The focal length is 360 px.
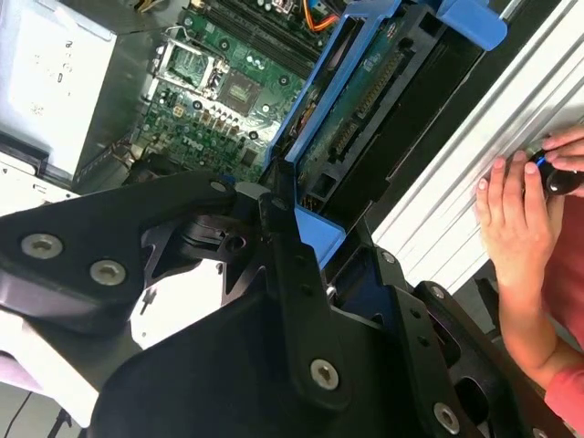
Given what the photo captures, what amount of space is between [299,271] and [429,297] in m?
0.054

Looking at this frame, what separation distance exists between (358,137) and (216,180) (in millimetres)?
48

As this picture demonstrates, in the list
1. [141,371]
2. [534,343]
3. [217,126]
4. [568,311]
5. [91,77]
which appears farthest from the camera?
[568,311]

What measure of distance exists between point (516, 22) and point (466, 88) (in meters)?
0.050

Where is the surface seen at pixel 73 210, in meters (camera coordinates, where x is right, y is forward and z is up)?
(-0.046, 0.076, 0.001)

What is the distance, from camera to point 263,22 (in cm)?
37.8

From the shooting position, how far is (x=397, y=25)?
0.373 ft

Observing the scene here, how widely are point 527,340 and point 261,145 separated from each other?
55.9 centimetres

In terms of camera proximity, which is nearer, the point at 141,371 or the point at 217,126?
the point at 141,371

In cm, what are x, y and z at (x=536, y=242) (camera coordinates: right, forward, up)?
(33.0, 48.2, -3.3)

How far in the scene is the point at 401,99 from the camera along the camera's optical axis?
0.112 metres

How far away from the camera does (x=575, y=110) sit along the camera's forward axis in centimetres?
45.4

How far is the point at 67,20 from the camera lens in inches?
10.17

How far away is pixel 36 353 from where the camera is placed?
6.3 centimetres

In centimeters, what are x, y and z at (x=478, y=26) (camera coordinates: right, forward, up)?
(5.2, 9.8, 5.2)

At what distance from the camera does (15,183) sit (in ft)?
1.012

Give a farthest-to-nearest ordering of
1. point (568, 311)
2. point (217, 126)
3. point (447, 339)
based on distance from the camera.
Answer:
point (568, 311)
point (217, 126)
point (447, 339)

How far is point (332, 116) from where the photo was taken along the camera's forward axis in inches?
5.40

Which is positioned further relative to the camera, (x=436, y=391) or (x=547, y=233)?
(x=547, y=233)

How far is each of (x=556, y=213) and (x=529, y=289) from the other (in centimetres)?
12.6

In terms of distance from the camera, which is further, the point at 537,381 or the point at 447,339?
the point at 537,381

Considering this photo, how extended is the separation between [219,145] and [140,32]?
16.7 centimetres

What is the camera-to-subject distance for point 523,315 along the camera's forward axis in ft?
1.896
